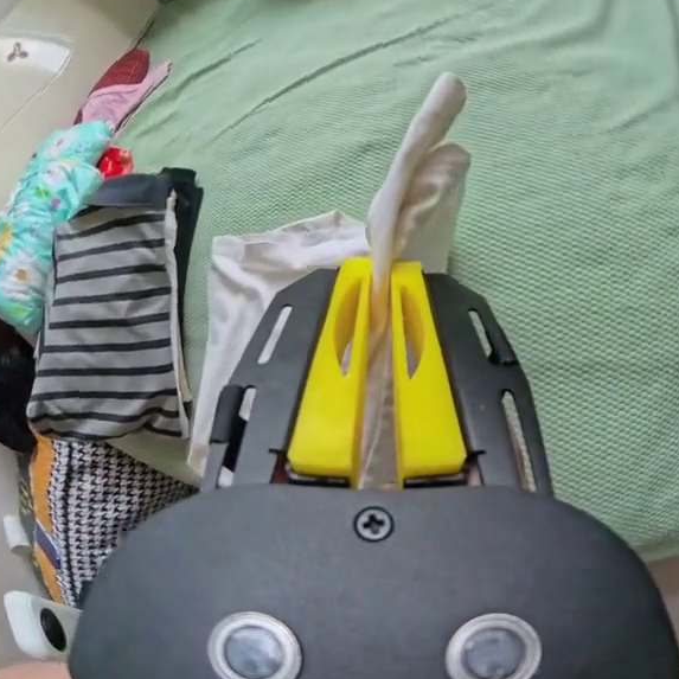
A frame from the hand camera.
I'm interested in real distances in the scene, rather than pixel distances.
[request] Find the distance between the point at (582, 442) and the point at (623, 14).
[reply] roughly 633 mm
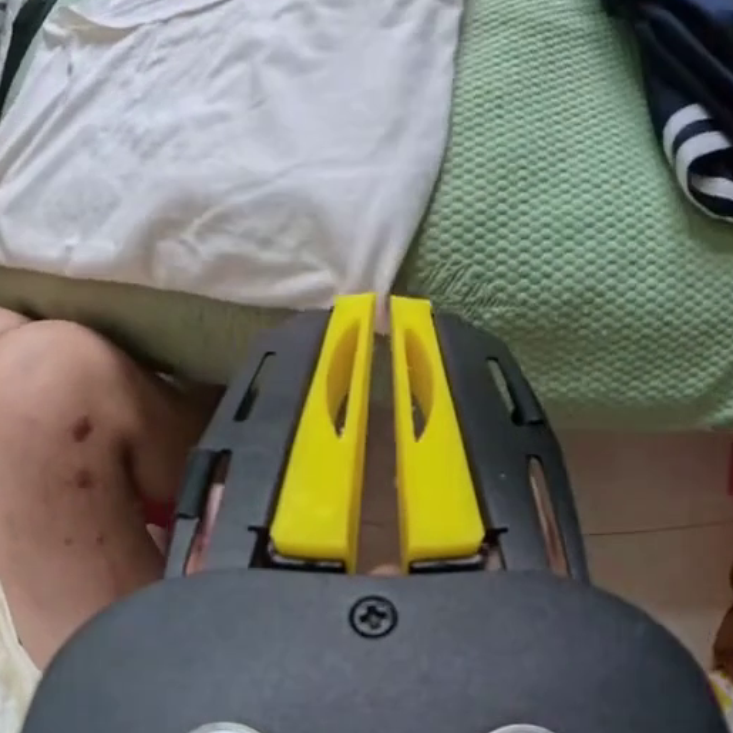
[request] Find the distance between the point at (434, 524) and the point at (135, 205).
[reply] roughly 278 mm
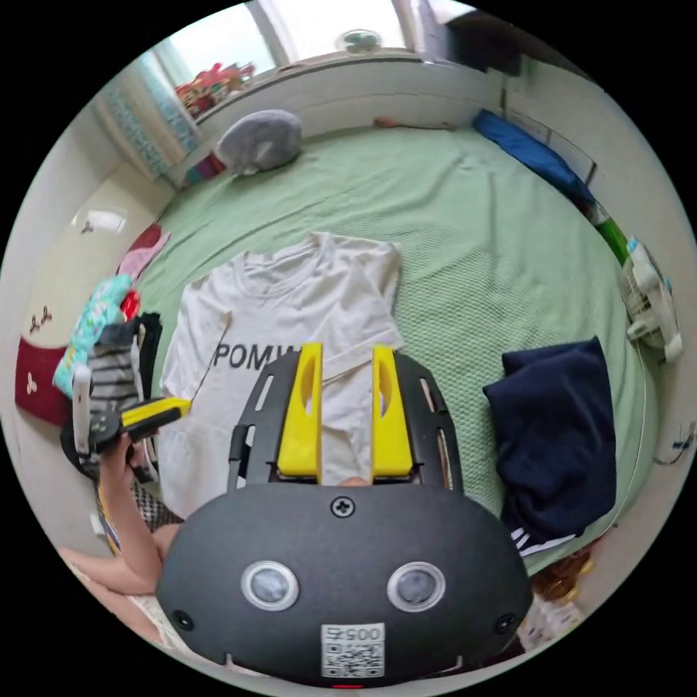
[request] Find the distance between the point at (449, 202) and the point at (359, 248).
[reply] roughly 230 mm
